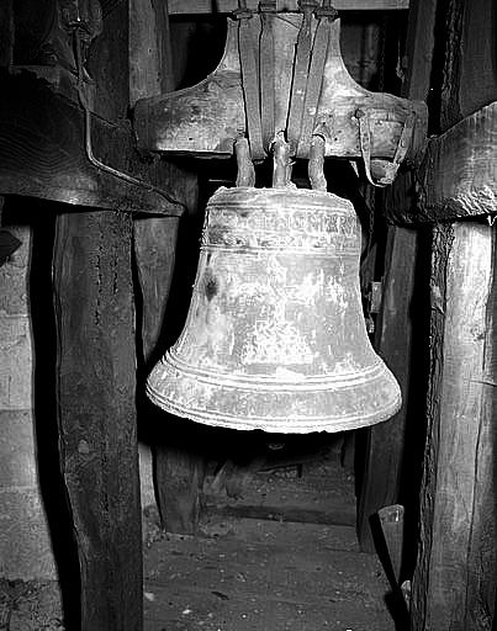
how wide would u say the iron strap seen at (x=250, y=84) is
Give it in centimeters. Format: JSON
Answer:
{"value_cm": 4.7}
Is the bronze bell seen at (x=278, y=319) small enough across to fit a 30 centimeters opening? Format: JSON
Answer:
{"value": false}
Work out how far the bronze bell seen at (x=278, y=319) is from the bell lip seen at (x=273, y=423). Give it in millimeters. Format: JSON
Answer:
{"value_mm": 296}
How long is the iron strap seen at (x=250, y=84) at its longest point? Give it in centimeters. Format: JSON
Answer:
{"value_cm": 43.8}
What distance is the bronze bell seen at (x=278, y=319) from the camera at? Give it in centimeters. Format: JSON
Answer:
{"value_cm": 263.9}
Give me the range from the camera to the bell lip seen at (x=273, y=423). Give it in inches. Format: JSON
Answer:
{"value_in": 99.8}
